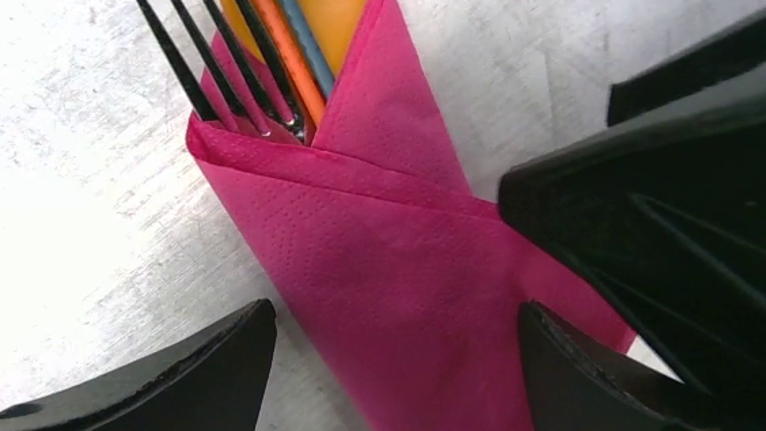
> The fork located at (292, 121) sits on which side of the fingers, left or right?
left
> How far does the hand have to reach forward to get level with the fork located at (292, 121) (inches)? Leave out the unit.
1.3
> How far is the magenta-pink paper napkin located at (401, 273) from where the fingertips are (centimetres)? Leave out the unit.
1.3
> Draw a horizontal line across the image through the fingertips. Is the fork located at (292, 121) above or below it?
above
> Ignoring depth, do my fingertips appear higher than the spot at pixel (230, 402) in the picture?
yes
